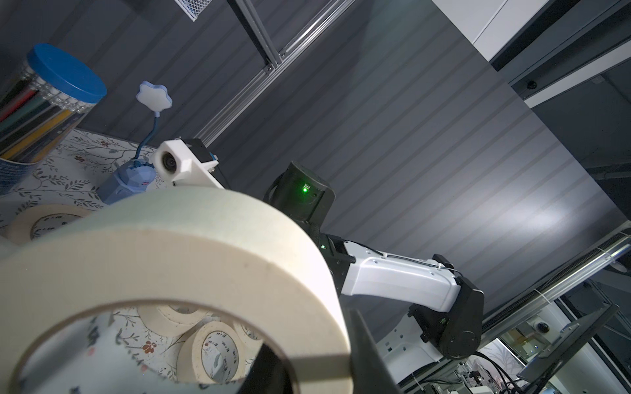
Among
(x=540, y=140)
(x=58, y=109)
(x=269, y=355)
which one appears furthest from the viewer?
(x=540, y=140)

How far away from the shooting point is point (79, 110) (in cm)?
28.6

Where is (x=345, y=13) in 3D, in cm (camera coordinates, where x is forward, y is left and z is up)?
(74.1, -10.3, 57.4)

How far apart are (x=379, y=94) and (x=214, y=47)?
19.84 inches

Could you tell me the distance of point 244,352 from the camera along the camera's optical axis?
1.448 ft

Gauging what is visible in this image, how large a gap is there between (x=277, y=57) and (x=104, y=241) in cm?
81.5

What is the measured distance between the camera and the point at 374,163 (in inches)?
29.07

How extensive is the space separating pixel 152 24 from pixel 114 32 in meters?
0.071

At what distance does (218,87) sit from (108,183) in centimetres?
42.8

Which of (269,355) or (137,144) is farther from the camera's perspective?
(137,144)

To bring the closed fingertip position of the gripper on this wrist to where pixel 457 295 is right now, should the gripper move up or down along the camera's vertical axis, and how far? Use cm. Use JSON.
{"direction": "down", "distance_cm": 9.2}

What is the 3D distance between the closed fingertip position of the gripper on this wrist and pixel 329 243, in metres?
0.227

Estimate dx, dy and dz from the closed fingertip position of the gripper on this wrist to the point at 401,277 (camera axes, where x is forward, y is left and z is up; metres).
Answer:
(0.229, -0.127, -0.061)

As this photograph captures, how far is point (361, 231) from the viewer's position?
0.751 m

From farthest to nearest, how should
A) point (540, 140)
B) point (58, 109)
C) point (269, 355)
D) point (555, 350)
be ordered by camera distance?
1. point (540, 140)
2. point (555, 350)
3. point (58, 109)
4. point (269, 355)

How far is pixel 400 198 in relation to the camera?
2.382 feet

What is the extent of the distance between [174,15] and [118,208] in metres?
0.603

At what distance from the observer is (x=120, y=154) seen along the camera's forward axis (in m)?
0.538

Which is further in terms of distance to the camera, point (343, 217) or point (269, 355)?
point (343, 217)

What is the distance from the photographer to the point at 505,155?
664 mm

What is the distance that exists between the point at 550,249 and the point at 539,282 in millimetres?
97

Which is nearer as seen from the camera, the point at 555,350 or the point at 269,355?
the point at 269,355

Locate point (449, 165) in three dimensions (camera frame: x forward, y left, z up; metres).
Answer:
(0.695, -0.421, 0.090)

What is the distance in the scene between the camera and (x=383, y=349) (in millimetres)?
417

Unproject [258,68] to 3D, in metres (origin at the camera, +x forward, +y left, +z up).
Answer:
(0.771, 0.198, 0.418)

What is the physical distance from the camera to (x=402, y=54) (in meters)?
0.712

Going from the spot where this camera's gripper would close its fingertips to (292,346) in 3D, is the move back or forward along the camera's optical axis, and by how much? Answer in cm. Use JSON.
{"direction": "back", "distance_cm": 3.3}
